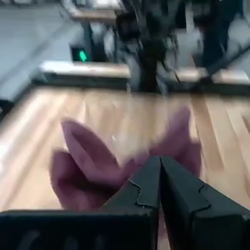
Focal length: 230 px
How far does the camera sit from the hat at pixel (x=94, y=163)?
0.253m.
Pixel (x=59, y=15) closer than 2.3m to the lens? Return a boolean.
False
What depth would a depth sensor at the camera report for pixel (x=240, y=130)?
0.556m.
Tell me the distance between the hat at pixel (x=94, y=163) and pixel (x=25, y=135).
0.382m.
what depth is pixel (x=58, y=130) at
0.581m.
Which is further off, pixel (x=26, y=63) or pixel (x=73, y=28)?
Pixel (x=73, y=28).
